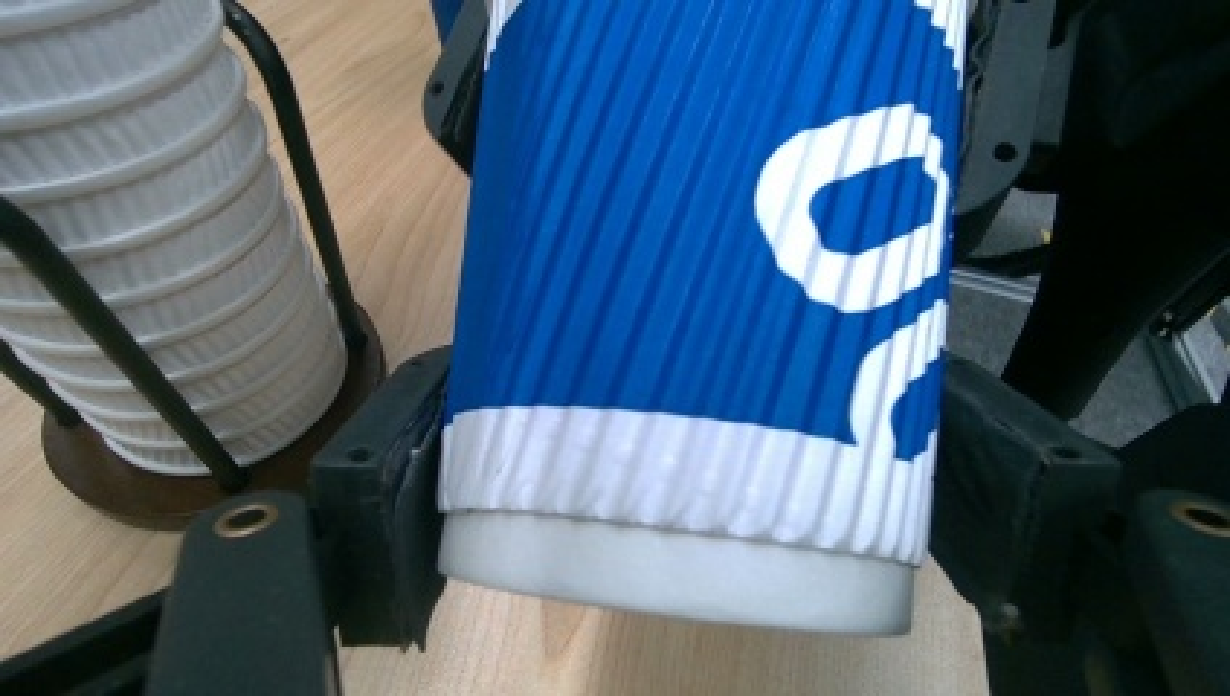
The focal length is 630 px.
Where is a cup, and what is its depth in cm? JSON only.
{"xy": [694, 413], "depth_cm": 6.1}
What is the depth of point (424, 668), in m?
0.18
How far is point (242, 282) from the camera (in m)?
0.16
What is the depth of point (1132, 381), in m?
1.20
